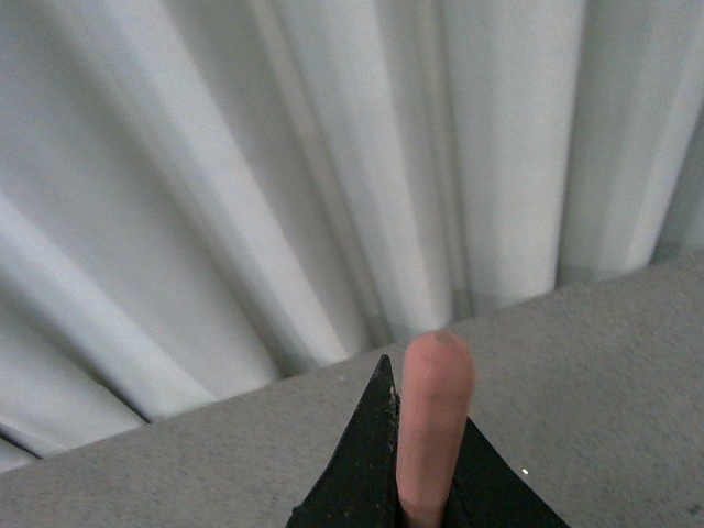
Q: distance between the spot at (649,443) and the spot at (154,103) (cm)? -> 47.6 cm
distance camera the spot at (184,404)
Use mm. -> 518 mm
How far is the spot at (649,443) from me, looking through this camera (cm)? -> 37.5 cm
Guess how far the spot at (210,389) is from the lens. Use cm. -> 50.1 cm
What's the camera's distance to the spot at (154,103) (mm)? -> 289 mm
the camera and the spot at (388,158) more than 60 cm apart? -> No
